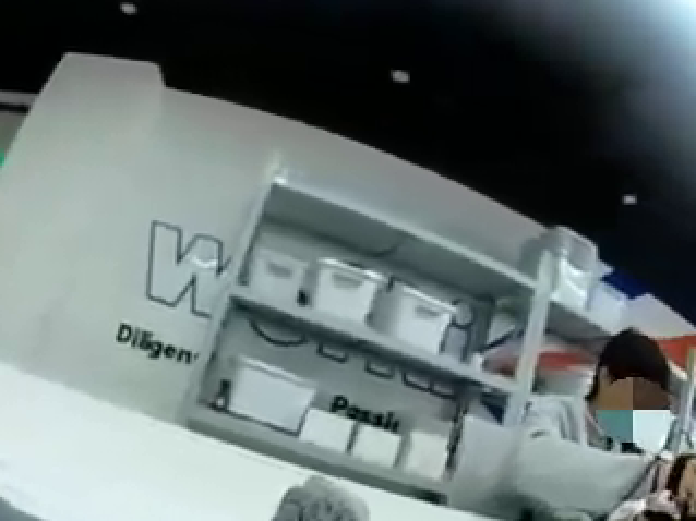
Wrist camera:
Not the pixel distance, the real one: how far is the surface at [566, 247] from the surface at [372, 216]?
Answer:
1.21 meters
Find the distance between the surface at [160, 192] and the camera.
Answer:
2.61 meters
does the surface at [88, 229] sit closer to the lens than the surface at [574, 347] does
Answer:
Yes
